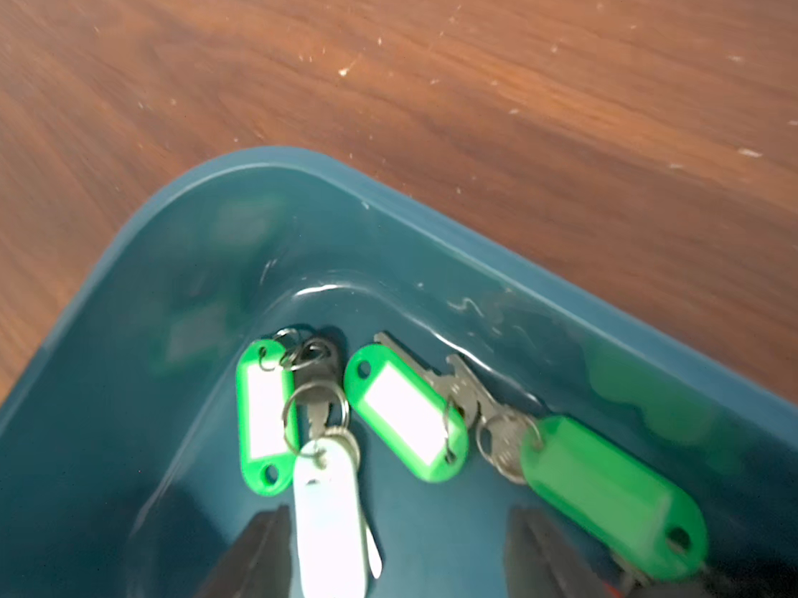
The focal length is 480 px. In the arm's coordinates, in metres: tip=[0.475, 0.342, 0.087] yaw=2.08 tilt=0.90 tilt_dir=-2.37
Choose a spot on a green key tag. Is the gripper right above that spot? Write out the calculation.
Green key tag: at (395, 401)
Where the gripper would land: (433, 519)
Gap right in the picture ≈ -0.010 m
Gap up in the picture ≈ 0.032 m
Picture right, in the arm's axes = (cos(yaw), sin(yaw)) = (cos(2.08), sin(2.08)) = (-0.487, 0.873)
Picture up, in the arm's axes = (-sin(yaw), cos(yaw)) = (-0.873, -0.487)
Move = gap right × picture right + gap up × picture up = -0.010 × (-0.487, 0.873) + 0.032 × (-0.873, -0.487) = (-0.023, -0.024) m
New position = tip + move = (0.475, 0.342) + (-0.023, -0.024) = (0.452, 0.318) m
Length of the move = √((-0.023)² + (-0.024)²) = 0.033 m
Lined up (within 0.02 m)? 0.033 ≥ 0.02, so no
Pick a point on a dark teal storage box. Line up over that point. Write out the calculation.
Dark teal storage box: at (99, 502)
Where the gripper would land: (433, 519)
Gap right in the picture ≈ -0.102 m
Gap up in the picture ≈ 0.003 m
Picture right, in the arm's axes = (cos(yaw), sin(yaw)) = (cos(2.08), sin(2.08)) = (-0.487, 0.873)
Picture up, in the arm's axes = (-sin(yaw), cos(yaw)) = (-0.873, -0.487)
Move = gap right × picture right + gap up × picture up = -0.102 × (-0.487, 0.873) + 0.003 × (-0.873, -0.487) = (0.047, -0.091) m
New position = tip + move = (0.475, 0.342) + (0.047, -0.091) = (0.522, 0.251) m
Length of the move = √(0.047² + (-0.091)²) = 0.102 m
Lined up before the move (within 0.02 m)? 0.102 ≥ 0.02, so no
